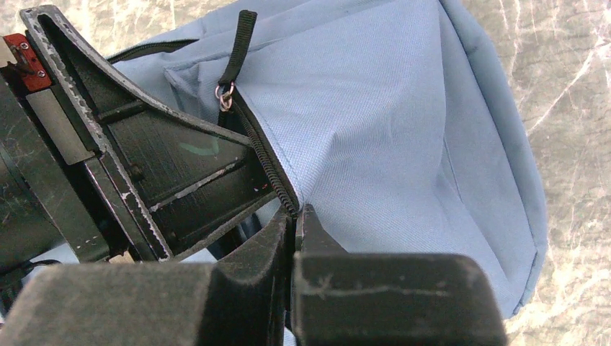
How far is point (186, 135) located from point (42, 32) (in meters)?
0.06

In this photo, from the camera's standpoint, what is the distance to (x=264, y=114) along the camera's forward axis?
0.15m

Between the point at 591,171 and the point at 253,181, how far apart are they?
1.084 feet

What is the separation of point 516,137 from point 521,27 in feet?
0.43

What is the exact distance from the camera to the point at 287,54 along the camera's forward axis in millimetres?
185

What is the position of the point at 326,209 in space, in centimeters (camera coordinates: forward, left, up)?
(16.1, -0.8, -1.9)

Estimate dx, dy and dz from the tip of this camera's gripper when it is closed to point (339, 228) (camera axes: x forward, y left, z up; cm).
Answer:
(1.7, -2.1, -1.2)

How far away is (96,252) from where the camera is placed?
4.30 inches

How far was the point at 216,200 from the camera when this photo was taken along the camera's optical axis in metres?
0.14

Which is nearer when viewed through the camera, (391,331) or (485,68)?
(391,331)

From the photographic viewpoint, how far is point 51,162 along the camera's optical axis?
4.04 inches

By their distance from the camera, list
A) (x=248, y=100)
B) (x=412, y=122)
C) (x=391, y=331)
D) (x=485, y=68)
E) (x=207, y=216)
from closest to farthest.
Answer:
(x=391, y=331)
(x=207, y=216)
(x=248, y=100)
(x=412, y=122)
(x=485, y=68)

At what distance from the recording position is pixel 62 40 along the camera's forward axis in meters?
0.11

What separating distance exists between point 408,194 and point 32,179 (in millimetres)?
180

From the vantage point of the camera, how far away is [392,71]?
18.5cm

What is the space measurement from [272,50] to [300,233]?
129 millimetres

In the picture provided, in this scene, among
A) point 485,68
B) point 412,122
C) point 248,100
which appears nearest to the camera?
point 248,100

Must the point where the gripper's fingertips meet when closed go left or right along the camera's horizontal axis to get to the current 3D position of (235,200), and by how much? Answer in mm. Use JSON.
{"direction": "left", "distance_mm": 30}

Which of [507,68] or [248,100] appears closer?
[248,100]

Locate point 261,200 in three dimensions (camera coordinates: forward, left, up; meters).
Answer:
(0.152, 0.024, -0.014)

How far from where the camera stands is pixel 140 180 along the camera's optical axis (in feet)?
0.41

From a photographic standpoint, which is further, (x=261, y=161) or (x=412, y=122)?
(x=412, y=122)

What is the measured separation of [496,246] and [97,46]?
46.1 cm

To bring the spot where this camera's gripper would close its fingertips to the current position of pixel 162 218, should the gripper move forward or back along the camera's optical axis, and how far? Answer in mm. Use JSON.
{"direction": "back", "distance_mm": 20}

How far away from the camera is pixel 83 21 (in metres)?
0.36

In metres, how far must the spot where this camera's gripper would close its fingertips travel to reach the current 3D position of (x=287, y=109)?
0.05

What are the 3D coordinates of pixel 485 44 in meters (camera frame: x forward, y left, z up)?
(0.248, -0.139, 0.102)
